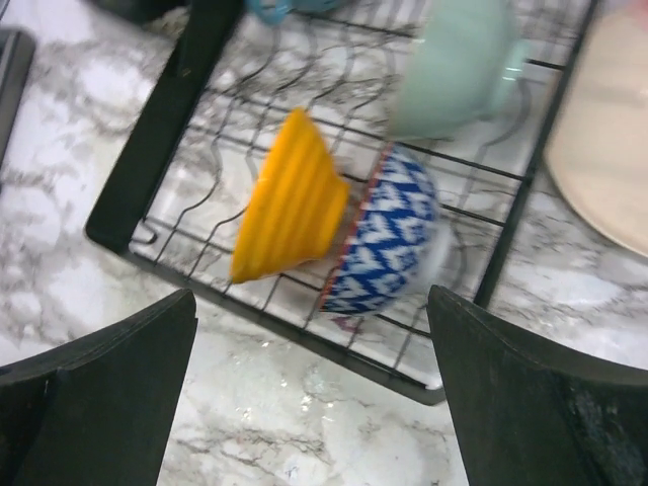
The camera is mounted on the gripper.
pixel (73, 235)-the orange bowl seen at (288, 198) closer to camera:
the orange bowl seen at (288, 198)
distant one of pixel (537, 465), pixel (571, 139):
pixel (571, 139)
farther from camera (pixel (572, 215) vs pixel (65, 382)):
pixel (572, 215)
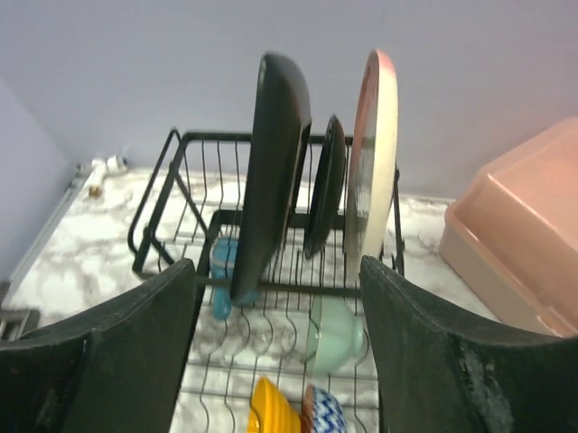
the black square plate seen at (271, 171)-the black round plate seen at (325, 185) closer to camera:
the black square plate
distant one of pixel (155, 419), the beige-pink plate seen at (372, 153):
the beige-pink plate seen at (372, 153)
farther from camera (pixel (427, 64) vs pixel (250, 119)):
pixel (250, 119)
